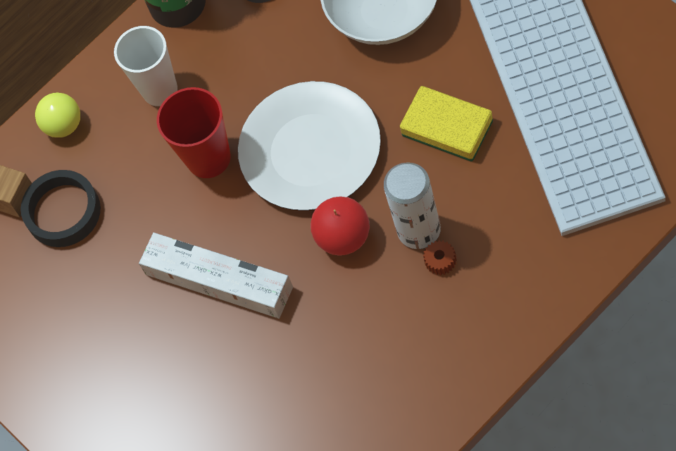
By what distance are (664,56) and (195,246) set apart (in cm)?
62.3

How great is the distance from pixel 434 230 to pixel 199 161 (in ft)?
0.987

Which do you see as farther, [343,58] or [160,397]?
[343,58]

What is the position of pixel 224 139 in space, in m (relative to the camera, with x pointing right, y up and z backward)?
(-0.139, 0.104, -2.322)

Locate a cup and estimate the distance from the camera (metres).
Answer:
(191, 126), 2.367 metres

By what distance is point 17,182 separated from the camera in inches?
93.11

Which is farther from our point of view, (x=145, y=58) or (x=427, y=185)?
(x=145, y=58)

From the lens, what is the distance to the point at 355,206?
226.7 centimetres

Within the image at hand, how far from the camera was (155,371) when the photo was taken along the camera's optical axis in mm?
2276

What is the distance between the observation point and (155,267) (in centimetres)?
229.5

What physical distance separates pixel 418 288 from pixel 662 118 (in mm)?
365

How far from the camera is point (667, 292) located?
309.8 cm

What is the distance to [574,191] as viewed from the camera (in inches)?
89.54

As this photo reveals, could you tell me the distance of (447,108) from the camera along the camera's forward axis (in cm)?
233.8

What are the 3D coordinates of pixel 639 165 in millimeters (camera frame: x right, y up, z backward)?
(360, 72, -2276)

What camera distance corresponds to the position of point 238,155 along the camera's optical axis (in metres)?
2.363

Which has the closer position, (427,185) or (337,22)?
(427,185)

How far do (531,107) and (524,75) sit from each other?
49 millimetres
